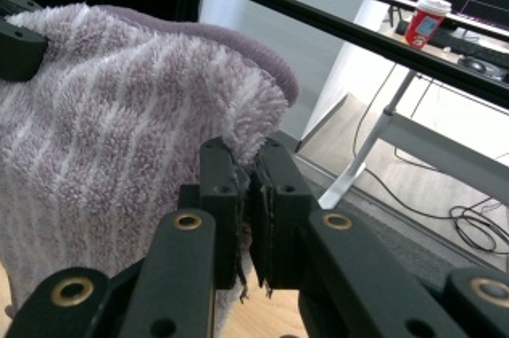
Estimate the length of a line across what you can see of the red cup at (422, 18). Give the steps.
Real span ≈ 7.7 cm
Edges: (414, 13), (436, 28)
Span in pixels = √((436 − 414)² + (28 − 13)²) = 27 px
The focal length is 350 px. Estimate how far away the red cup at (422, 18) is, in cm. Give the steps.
Depth = focal length × real span / span in pixels = 350 × 7.7 / 27 = 99.8 cm
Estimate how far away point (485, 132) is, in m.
2.196
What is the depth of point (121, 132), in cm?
11.3
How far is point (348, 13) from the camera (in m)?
1.323
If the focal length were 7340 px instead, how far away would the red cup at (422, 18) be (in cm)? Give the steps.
Depth = focal length × real span / span in pixels = 7340 × 7.7 / 27 = 2093.3 cm
